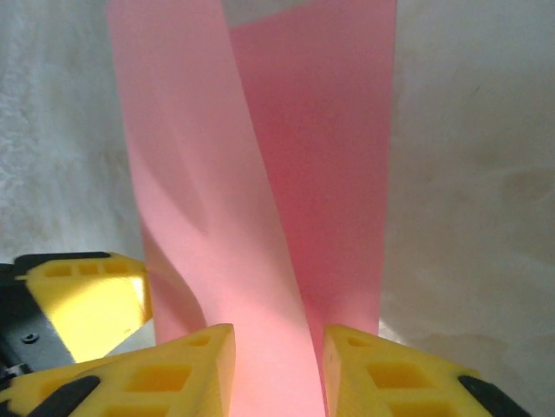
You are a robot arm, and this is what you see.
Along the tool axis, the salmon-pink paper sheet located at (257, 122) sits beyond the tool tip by 0.054 metres.
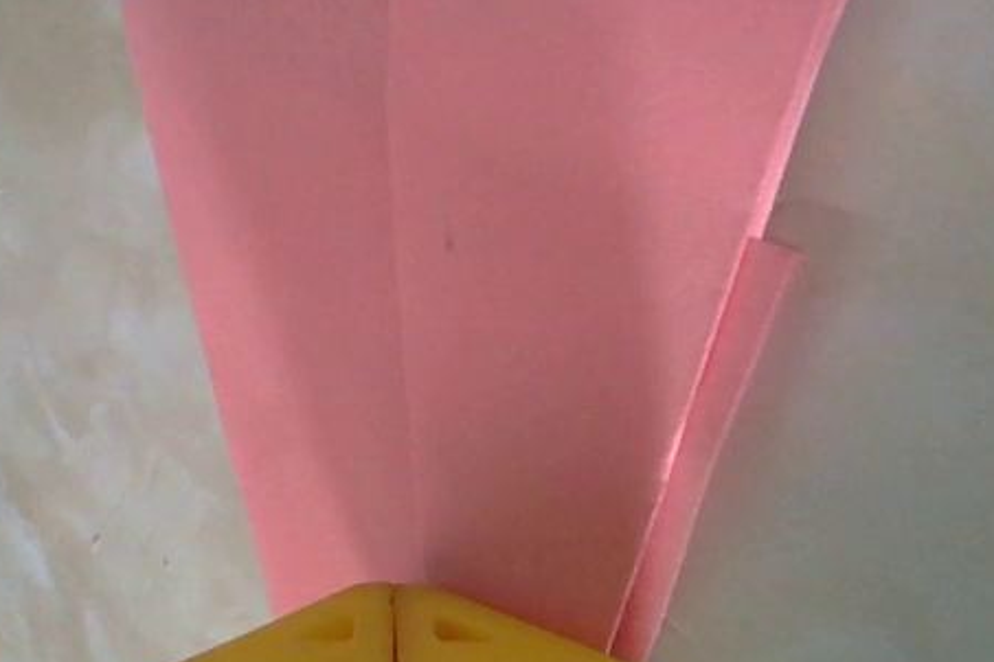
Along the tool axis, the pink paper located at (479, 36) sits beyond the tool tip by 0.025 metres.
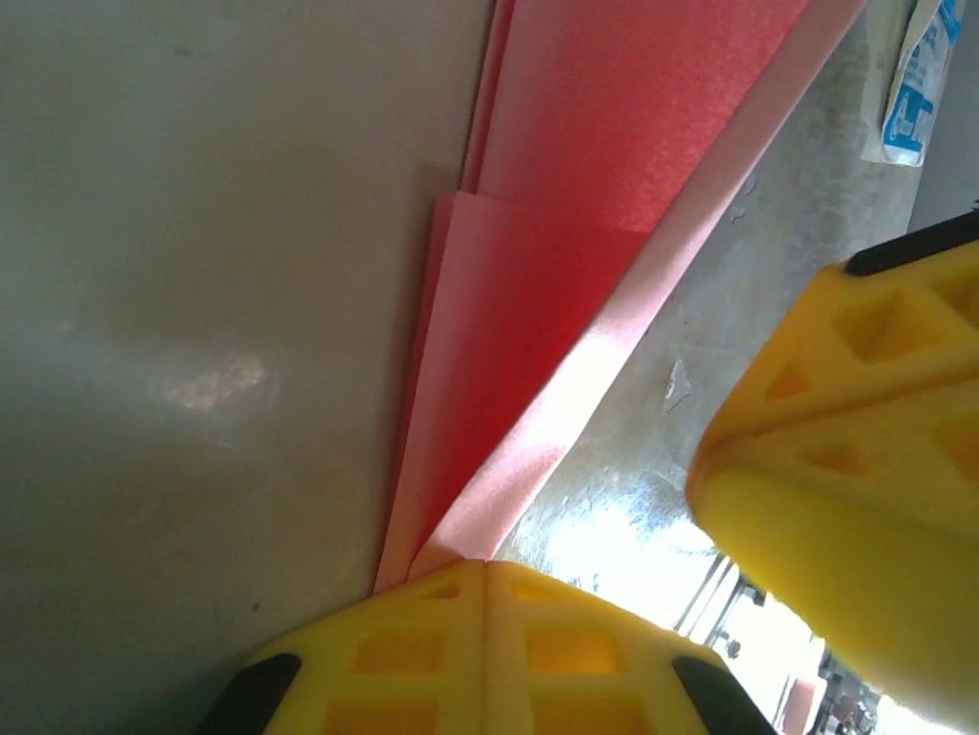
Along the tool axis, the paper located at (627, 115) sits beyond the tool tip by 0.019 metres.
